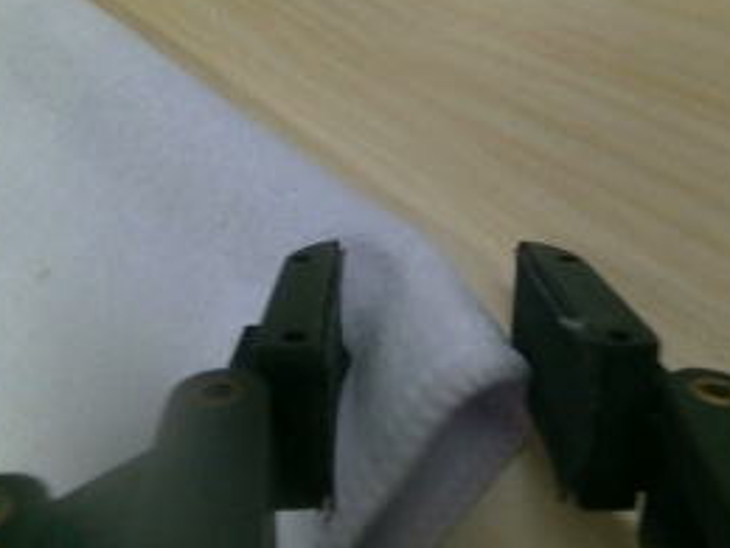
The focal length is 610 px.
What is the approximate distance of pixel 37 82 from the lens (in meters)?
0.173

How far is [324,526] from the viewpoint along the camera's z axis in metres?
0.089

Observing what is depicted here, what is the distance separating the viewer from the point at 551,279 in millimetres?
84

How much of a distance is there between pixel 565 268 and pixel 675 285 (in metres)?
0.042

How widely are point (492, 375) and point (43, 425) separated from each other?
8.7 cm

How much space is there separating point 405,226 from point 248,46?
0.075 meters

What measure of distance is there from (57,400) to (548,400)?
94 mm

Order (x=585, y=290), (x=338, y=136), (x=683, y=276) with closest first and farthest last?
(x=585, y=290) < (x=683, y=276) < (x=338, y=136)

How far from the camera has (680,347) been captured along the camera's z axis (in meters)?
0.111

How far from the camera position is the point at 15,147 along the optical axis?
0.167 meters

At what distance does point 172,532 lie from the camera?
52 millimetres

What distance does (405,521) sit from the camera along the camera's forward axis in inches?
3.48

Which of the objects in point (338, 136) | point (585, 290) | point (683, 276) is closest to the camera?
point (585, 290)

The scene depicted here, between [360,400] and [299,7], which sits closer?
[360,400]

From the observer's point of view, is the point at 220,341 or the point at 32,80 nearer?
the point at 220,341

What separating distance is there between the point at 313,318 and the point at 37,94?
13.8 centimetres

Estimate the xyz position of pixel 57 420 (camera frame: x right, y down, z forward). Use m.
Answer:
(-0.059, 0.028, 0.119)

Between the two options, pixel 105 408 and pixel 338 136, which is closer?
pixel 105 408

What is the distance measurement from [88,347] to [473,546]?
0.280 feet

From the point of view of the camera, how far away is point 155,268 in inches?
5.30

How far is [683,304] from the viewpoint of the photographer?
113 millimetres

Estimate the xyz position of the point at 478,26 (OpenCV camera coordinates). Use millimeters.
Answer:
(28, -61, 147)

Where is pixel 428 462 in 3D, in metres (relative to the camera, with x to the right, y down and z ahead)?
(0.009, 0.027, 0.089)
